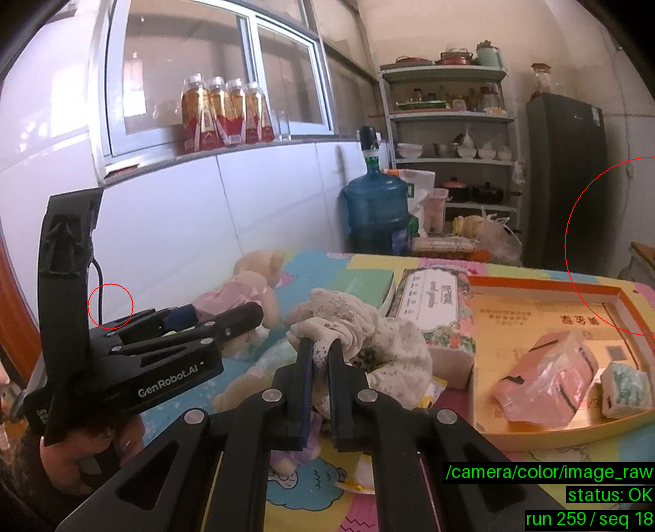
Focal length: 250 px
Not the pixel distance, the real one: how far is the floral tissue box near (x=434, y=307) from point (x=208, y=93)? approx. 565 millimetres
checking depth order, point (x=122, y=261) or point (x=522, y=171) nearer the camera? point (x=122, y=261)
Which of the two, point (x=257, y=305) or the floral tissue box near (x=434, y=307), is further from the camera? the floral tissue box near (x=434, y=307)
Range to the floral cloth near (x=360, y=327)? approx. 136 millimetres
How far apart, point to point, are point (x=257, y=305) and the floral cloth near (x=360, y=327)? approx. 78 millimetres
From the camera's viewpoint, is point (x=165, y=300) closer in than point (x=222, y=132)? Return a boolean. true
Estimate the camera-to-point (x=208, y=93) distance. approx. 386 millimetres
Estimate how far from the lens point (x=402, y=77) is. approx. 1417 millimetres
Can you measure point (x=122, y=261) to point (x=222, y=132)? approx. 333 millimetres
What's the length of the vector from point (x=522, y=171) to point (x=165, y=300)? approx. 2012 millimetres
